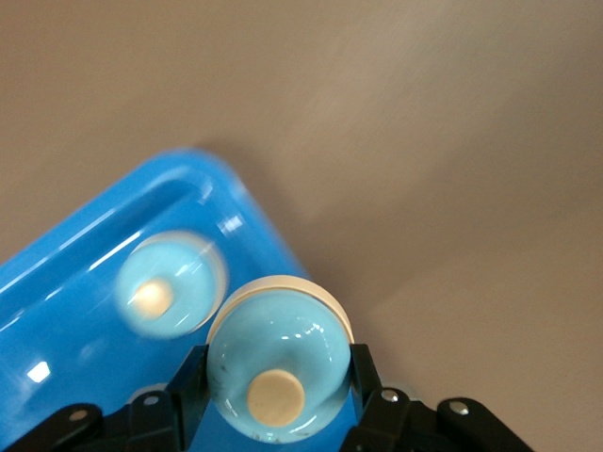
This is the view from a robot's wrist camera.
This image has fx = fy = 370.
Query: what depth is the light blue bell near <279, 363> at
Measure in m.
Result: 0.124
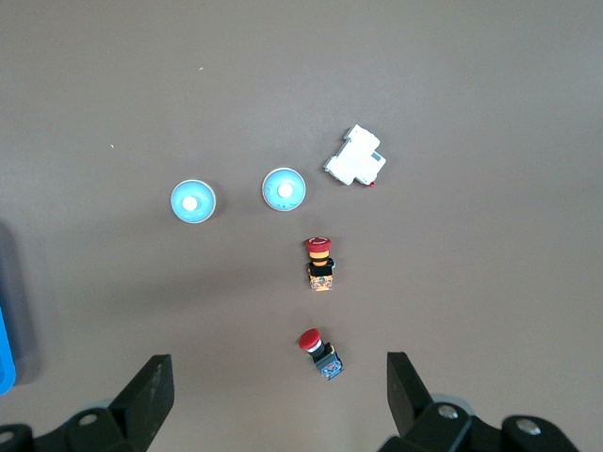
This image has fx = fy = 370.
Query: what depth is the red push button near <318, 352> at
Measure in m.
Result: 0.574
